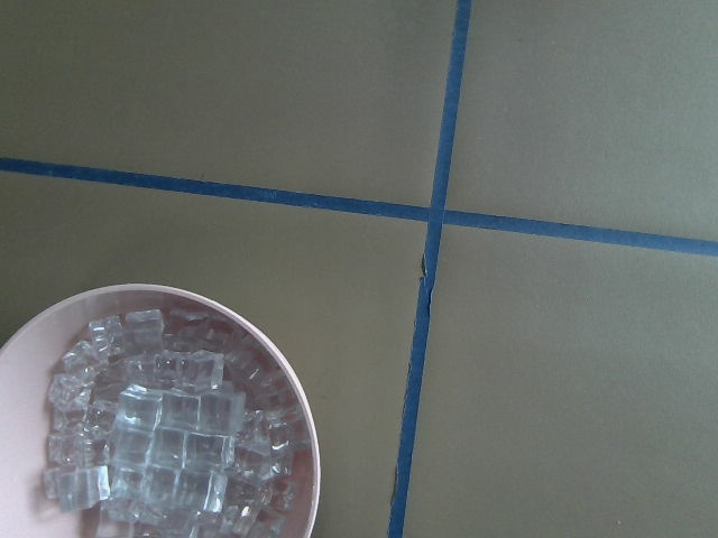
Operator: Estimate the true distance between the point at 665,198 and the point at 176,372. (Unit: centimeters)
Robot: 35.2 centimetres
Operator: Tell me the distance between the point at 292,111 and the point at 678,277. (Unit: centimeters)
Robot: 29.9 centimetres
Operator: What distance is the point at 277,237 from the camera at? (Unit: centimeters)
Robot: 37.9 centimetres
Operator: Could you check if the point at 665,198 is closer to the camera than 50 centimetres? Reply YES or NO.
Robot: YES
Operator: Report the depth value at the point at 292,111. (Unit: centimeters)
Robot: 38.1 centimetres
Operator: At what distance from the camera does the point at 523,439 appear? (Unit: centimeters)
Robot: 36.6 centimetres
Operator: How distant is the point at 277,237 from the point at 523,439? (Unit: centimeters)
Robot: 22.7 centimetres
